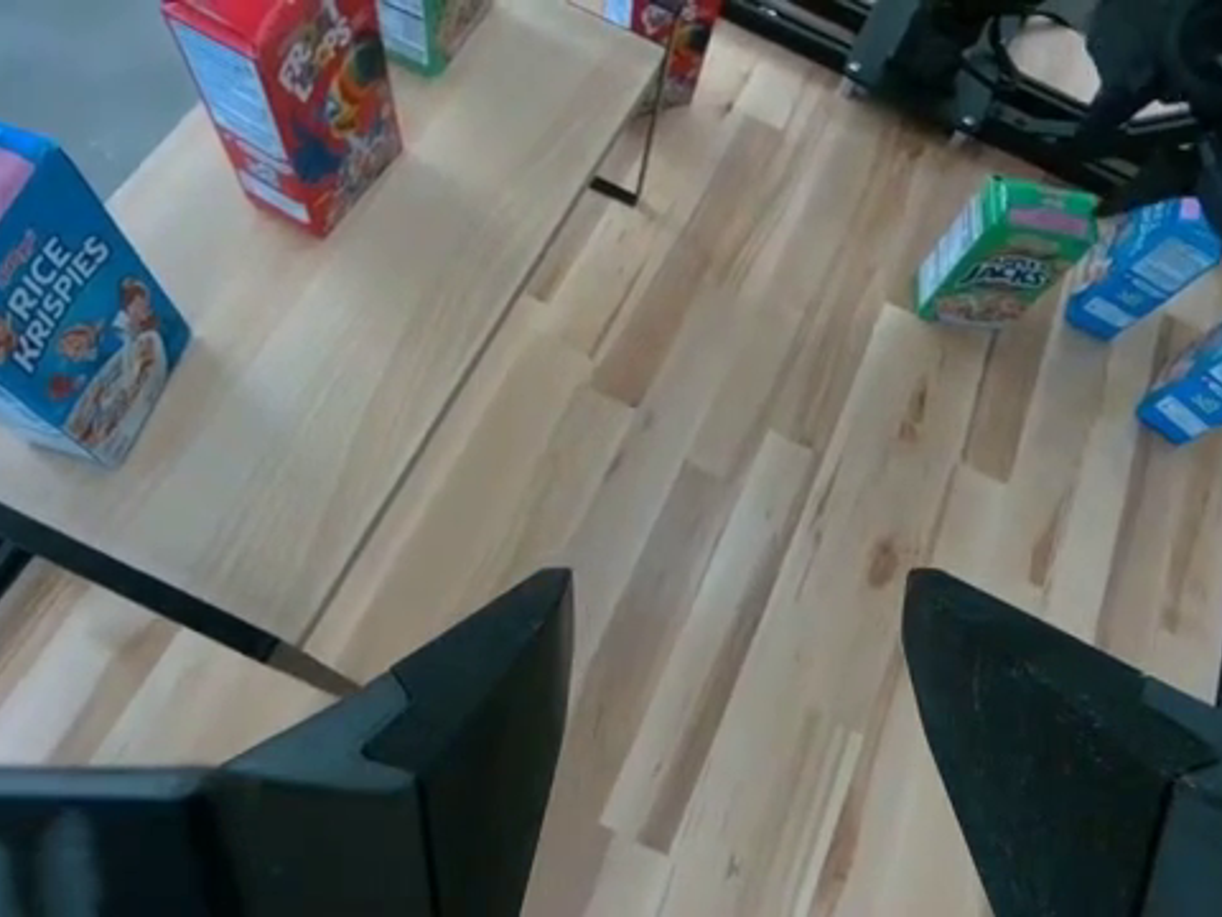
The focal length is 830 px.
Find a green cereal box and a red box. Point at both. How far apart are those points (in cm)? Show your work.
Green cereal box: pixel (1017, 240), depth ≈ 54.8 cm
Red box: pixel (288, 59), depth ≈ 32.2 cm
Offset in the image plane ≈ 38.1 cm
Depth offset = 54.8 - 32.2 = 22.6 cm
Straight-line distance = √(offset in the image plane² + depth offset²) = √(38.1² + 22.6²) = 44.3 cm
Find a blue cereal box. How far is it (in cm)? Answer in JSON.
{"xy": [11, 294], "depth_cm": 27.3}
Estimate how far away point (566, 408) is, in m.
0.563
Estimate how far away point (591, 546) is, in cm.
53.2
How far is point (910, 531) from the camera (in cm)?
57.4
